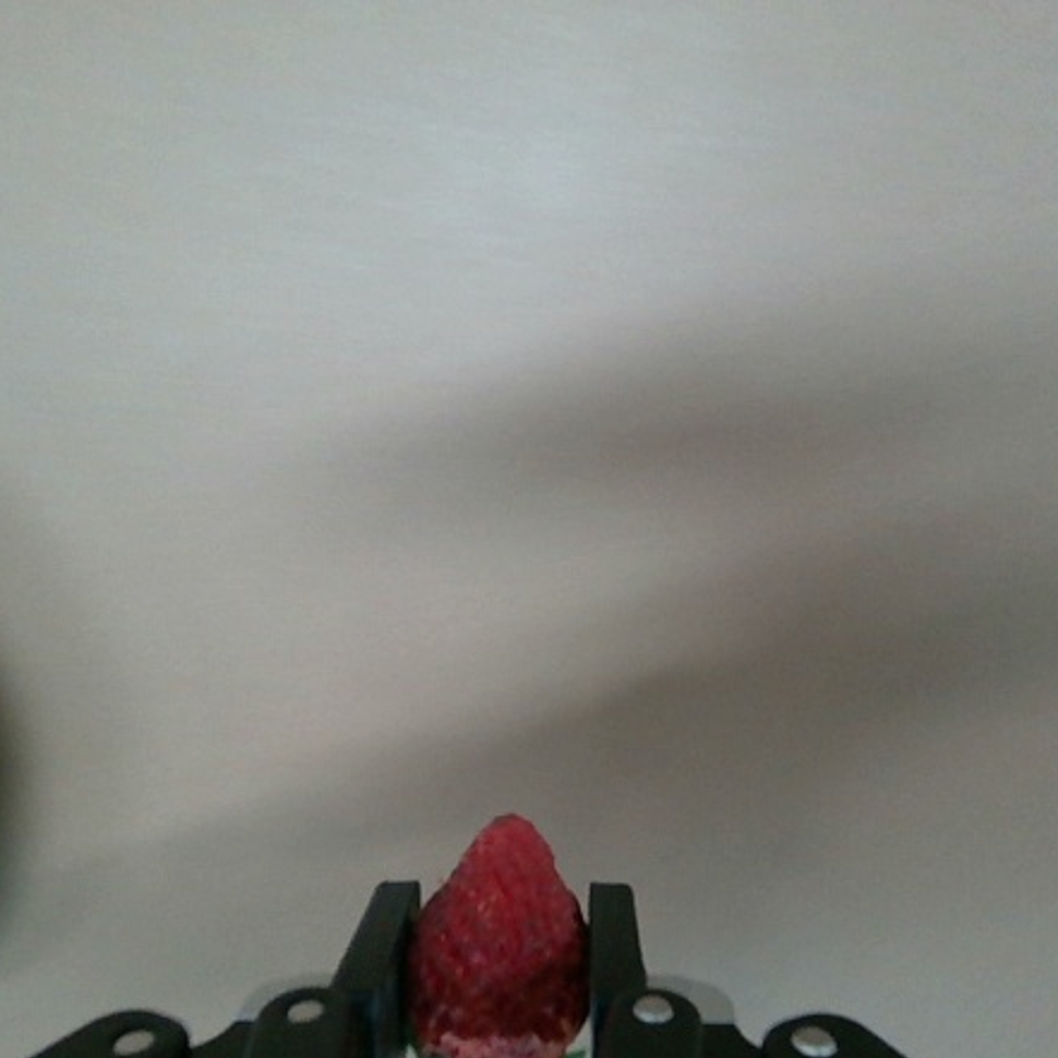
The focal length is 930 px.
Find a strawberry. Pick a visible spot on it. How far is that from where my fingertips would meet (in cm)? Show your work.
Where the fingertips would meet: pixel (500, 937), depth ≈ 16.4 cm
Strawberry: pixel (500, 936), depth ≈ 13.7 cm
Ahead = object depth − fingertip depth = 13.7 − 16.4 = -2.7 cm
Right of the fingertips ≈ 0.2 cm
Down from the fingertips ≈ -1.1 cm
Straight-line distance = √(ahead² + right² + down²) = √((-2.7)² + 0.2² + (-1.1)²) = 2.9 cm
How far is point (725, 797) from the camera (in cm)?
23.5
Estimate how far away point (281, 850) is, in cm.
24.8
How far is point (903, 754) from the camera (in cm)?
22.8
